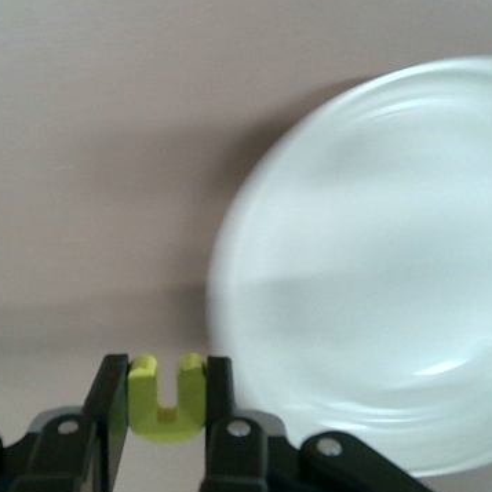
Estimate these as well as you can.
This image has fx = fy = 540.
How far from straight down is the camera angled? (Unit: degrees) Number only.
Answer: 22
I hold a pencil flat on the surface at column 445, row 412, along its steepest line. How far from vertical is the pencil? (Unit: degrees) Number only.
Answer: 71
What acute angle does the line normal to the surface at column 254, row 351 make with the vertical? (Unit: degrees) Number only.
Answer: 34
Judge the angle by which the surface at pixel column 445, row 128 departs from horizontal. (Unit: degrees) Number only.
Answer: 12
